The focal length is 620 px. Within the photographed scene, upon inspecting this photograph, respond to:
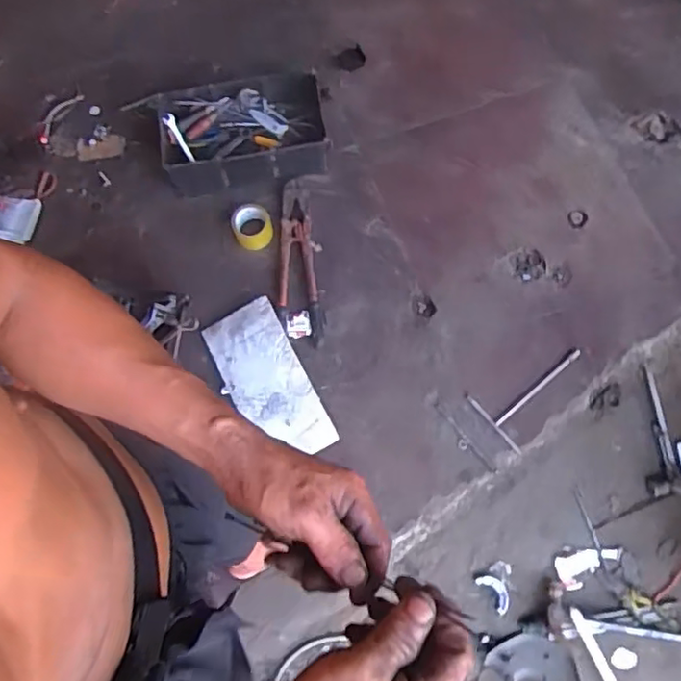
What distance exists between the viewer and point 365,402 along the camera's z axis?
1.422 meters

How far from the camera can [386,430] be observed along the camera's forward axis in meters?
1.406

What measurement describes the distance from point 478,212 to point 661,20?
77.5 cm

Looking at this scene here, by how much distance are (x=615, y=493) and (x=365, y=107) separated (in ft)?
3.833

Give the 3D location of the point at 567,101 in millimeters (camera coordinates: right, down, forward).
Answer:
(598, -631, 1641)

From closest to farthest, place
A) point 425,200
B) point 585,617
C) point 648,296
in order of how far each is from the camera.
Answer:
point 585,617 → point 648,296 → point 425,200

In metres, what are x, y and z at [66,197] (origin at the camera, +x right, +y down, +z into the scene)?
(-0.731, -0.381, 1.661)

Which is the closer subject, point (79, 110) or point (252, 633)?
point (252, 633)

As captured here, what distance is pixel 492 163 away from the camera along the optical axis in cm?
161.6

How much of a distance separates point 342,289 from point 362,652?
1211 millimetres

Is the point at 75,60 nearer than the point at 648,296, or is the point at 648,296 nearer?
the point at 648,296

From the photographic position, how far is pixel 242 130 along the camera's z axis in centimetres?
162.4

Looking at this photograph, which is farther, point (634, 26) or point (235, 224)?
point (634, 26)

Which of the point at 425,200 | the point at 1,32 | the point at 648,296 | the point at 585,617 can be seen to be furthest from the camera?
the point at 1,32

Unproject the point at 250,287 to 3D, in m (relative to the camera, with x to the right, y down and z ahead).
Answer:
(-0.216, -0.128, 1.495)

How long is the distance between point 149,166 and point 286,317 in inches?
23.37

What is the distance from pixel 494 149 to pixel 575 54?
0.418m

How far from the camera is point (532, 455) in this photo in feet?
4.535

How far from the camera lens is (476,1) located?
1824 millimetres

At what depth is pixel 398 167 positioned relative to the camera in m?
1.647

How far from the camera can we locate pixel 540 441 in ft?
4.538

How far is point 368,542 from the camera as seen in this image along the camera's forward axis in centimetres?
41.0

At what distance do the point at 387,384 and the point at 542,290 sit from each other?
0.439m
